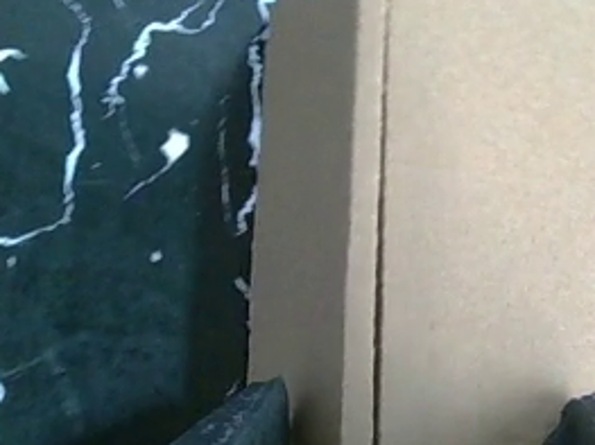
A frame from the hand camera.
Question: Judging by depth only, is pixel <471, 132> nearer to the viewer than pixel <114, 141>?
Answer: Yes.

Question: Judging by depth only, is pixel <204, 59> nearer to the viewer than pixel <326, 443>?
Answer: No.

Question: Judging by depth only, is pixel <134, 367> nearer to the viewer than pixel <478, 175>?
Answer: No.

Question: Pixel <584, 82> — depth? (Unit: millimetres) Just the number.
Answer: 167

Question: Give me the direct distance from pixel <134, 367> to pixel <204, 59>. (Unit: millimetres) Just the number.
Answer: 73

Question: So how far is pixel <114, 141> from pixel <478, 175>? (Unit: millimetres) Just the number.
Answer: 84

